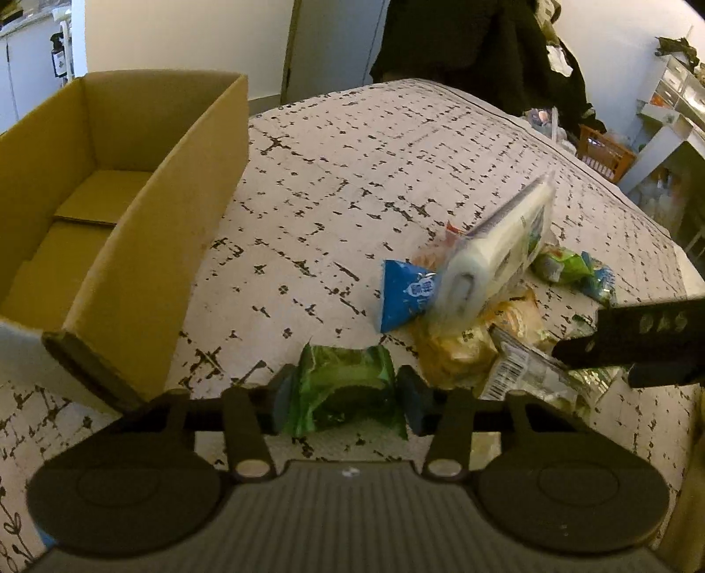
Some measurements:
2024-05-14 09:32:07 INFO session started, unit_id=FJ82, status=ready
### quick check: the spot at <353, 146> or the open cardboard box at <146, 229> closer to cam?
Of the open cardboard box at <146, 229> and the spot at <353, 146>, the one nearer the lens is the open cardboard box.

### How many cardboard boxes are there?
One

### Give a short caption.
Gripper at a green packet near other wrapped items

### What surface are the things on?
They are on a whitish surface with a dark, broken-line pattern.

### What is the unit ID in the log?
FJ82

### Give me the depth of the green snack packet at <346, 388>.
As far as I can tell, the green snack packet at <346, 388> is 12.5 centimeters from the camera.

